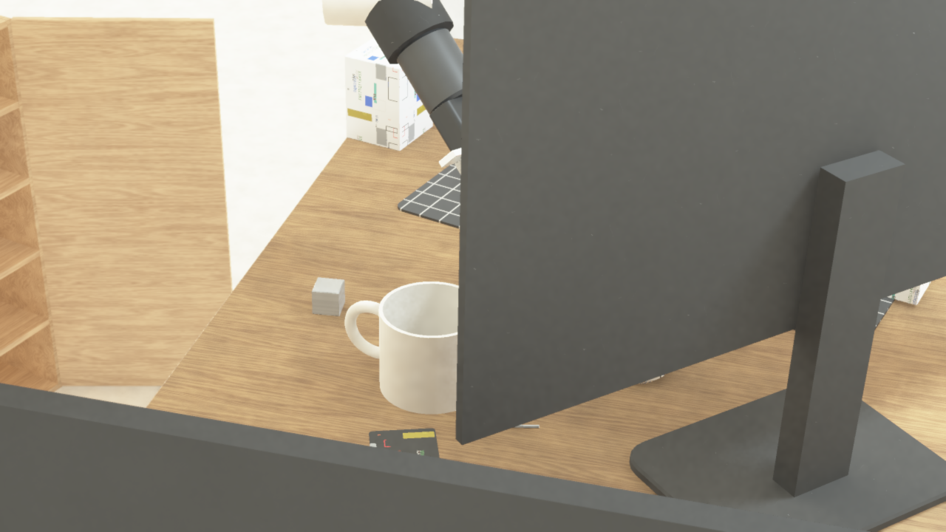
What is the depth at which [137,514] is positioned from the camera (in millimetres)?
888

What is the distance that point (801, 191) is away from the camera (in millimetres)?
1049

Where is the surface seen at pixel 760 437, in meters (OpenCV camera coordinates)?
(0.231, 0.137, 1.230)

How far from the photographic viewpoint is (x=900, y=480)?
1.185 metres

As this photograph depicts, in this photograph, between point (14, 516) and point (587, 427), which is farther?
point (587, 427)

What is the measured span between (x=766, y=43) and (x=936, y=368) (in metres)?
0.489

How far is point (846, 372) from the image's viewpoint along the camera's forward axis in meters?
1.126

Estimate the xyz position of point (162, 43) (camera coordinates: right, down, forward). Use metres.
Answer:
(-0.481, -0.345, 2.371)

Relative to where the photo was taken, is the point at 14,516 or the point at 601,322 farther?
the point at 601,322

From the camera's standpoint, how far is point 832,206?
1045 millimetres

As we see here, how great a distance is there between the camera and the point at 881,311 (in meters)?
1.412

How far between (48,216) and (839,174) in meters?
1.758

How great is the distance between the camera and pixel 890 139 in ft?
3.525

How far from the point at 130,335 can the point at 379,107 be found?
1126mm

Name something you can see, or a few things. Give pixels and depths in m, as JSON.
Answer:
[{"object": "mug", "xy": [411, 357], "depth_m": 1.238}]

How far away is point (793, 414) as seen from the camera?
1.140 metres

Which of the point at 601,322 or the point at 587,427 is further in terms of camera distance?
the point at 587,427

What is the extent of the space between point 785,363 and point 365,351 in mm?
367
